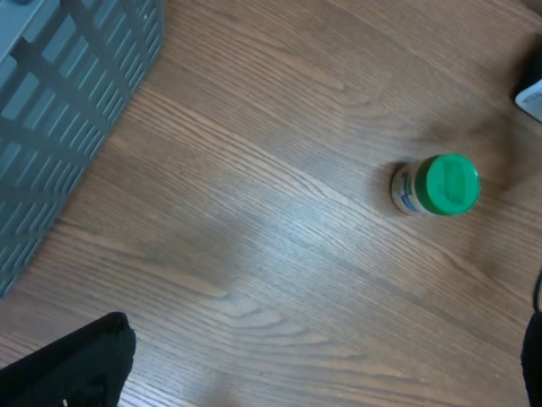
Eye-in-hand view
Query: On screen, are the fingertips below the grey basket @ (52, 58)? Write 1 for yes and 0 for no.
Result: 1
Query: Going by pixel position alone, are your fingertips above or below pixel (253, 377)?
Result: above
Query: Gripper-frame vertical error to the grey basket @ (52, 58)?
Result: 5.7 cm up
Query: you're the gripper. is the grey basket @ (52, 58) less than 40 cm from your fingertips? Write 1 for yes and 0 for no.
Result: 1
